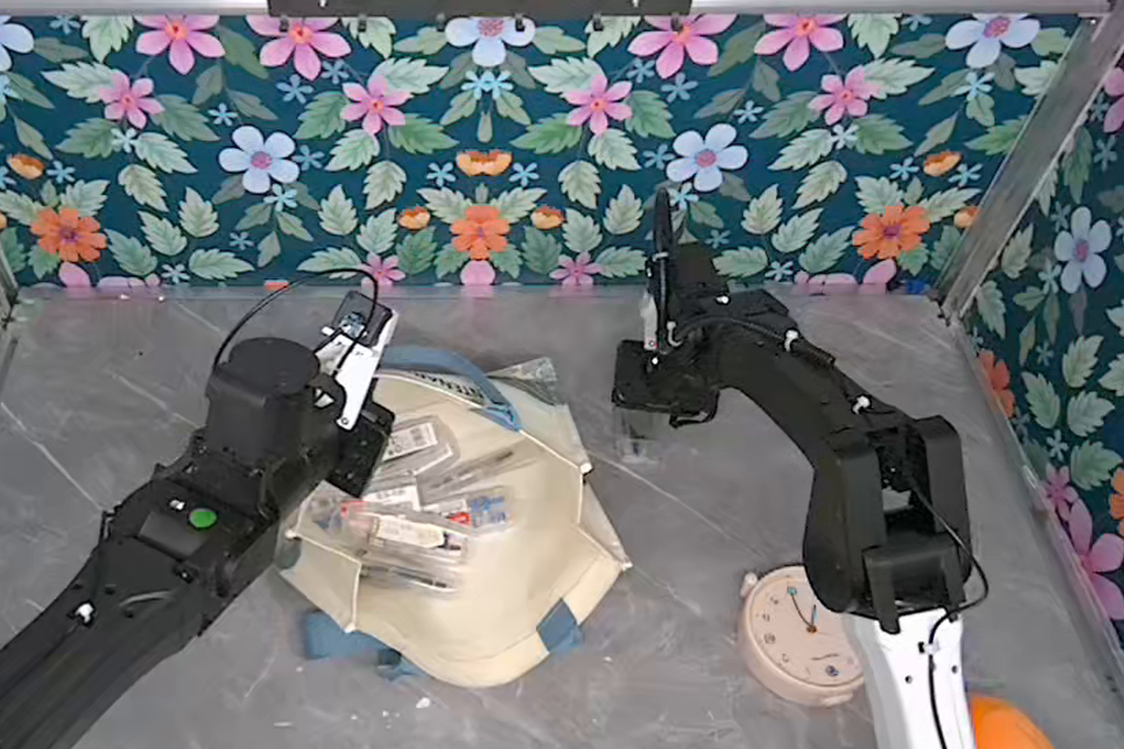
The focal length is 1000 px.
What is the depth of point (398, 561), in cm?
96.6
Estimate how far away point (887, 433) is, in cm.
68.6
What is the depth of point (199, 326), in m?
1.201
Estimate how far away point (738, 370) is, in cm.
81.4
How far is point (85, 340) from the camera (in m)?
1.202
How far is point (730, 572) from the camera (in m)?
0.991
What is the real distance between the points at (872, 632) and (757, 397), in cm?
20.0
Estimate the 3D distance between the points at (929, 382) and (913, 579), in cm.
56.4
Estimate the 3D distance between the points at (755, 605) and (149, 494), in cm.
60.0
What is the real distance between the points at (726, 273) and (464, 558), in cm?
53.1
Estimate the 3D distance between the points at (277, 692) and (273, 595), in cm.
10.0
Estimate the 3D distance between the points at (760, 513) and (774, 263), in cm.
35.9
